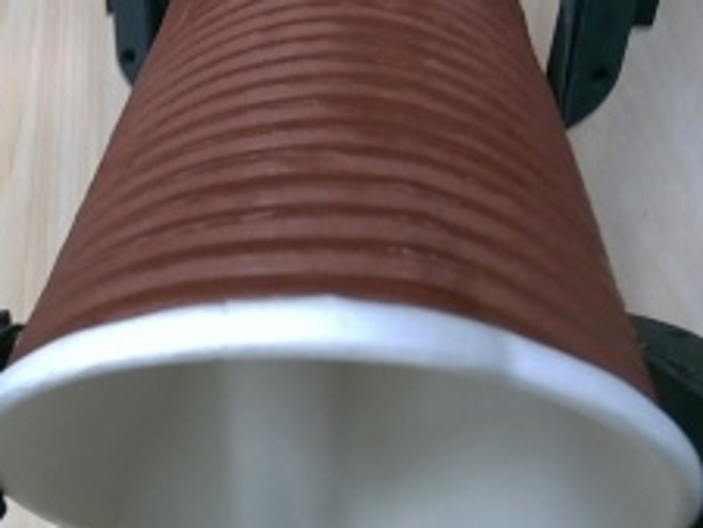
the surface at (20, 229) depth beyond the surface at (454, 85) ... 0.143 meters
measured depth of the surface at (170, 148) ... 0.067 meters
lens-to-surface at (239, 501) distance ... 0.097 meters
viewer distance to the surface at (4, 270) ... 0.213 meters
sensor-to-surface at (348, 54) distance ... 0.072 meters
